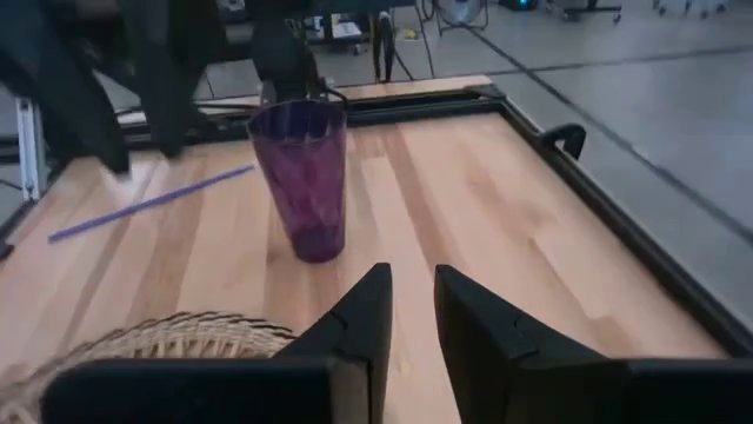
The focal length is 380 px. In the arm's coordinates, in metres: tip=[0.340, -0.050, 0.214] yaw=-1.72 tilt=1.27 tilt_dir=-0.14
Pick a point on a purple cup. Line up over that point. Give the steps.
Purple cup: pixel (304, 177)
Going straight down, the gripper lands: below the image
Gap right in the image ≈ -0.079 m
Gap up in the image ≈ 0.216 m
Image right, in the arm's axes = (cos(yaw), sin(yaw)) = (cos(-1.72), sin(-1.72)) = (-0.149, -0.989)
Image up, in the arm's axes = (-sin(yaw), cos(yaw)) = (0.989, -0.149)
Move = gap right × image right + gap up × image up = -0.079 × (-0.149, -0.989) + 0.216 × (0.989, -0.149) = (0.225, 0.046) m
Target = tip + move = (0.340, -0.050) + (0.225, 0.046) = (0.565, -0.004) m
Length of the move = √(0.225² + 0.046²) = 0.230 m
Lined up to begin with (within 0.02 m)? 0.230 ≥ 0.02, so no
